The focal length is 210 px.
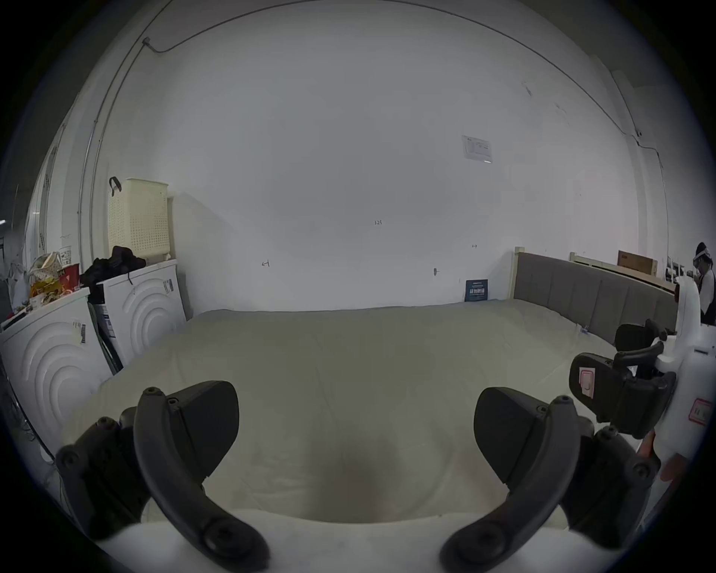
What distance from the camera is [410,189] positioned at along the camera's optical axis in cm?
107.2

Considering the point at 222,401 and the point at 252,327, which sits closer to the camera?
the point at 222,401

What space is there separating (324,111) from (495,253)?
4.462 ft

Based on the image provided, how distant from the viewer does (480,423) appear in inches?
2.86

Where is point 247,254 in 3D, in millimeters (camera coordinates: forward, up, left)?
(1108, 193, 640)

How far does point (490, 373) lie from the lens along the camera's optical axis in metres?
0.52

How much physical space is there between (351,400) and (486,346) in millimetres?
526

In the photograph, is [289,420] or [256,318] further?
[256,318]

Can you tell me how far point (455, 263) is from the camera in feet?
3.88

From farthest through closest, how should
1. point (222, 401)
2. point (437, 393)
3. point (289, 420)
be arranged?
point (437, 393) → point (289, 420) → point (222, 401)

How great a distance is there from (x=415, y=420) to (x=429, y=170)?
119.7 centimetres

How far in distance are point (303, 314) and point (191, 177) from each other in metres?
1.16

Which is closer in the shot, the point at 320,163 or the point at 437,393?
the point at 437,393

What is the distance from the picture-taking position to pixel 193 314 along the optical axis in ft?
3.85

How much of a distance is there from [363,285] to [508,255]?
99.6 cm

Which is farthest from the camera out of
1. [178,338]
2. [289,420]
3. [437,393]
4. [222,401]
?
[178,338]

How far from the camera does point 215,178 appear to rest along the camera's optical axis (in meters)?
0.98

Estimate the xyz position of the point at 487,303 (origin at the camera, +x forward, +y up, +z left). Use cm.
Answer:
(112.9, -9.4, -78.1)

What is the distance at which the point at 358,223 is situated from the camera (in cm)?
110.5

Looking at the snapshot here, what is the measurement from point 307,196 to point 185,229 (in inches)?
33.69

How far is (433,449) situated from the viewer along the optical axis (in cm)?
32.1

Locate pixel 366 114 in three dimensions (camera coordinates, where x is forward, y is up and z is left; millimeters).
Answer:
(946, 992, -42)

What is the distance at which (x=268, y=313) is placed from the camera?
1.08 meters
